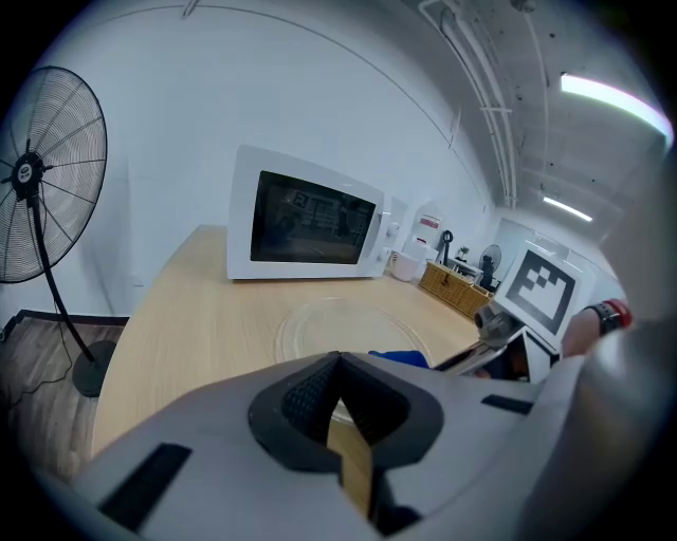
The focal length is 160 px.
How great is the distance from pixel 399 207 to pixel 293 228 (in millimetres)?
299

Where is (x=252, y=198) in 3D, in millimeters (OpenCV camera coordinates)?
(-149, -130, 240)

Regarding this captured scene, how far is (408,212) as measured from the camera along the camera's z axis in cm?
160.0

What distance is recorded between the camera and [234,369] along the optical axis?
15.0 centimetres

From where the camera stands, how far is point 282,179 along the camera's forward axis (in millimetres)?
250

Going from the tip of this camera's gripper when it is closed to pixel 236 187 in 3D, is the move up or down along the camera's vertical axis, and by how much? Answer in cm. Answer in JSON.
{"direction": "up", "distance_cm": 19.5}

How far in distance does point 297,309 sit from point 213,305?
0.148 m

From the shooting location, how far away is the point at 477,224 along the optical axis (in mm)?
3025

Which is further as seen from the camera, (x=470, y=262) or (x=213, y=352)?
(x=470, y=262)

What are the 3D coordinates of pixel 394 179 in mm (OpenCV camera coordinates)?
(507, -871, 1306)

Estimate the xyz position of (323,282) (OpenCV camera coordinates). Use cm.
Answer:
(-4.1, 2.4, 41.2)

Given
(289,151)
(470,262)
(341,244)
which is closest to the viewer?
(341,244)

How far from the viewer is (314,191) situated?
0.290 metres

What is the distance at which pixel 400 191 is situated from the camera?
141.0 centimetres

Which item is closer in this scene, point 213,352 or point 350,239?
point 213,352

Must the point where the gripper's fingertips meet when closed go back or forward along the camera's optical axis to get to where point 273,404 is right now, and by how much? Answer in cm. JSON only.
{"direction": "back", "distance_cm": 5.9}

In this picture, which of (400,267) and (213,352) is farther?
(400,267)

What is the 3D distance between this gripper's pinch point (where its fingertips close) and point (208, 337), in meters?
0.197

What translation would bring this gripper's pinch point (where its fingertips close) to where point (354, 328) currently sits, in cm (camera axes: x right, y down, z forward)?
(2.1, 4.6, 16.9)

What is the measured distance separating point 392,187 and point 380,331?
145.2 centimetres

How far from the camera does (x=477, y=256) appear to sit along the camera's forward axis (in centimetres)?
381.0

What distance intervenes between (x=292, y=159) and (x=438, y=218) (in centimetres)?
182.5

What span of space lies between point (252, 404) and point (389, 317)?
328mm

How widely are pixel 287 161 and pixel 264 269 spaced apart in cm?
21.3

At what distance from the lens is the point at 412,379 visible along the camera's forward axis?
6.7 centimetres

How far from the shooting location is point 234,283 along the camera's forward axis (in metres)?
0.298

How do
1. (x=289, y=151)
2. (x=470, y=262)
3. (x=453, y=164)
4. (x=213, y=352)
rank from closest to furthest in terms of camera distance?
1. (x=213, y=352)
2. (x=289, y=151)
3. (x=453, y=164)
4. (x=470, y=262)
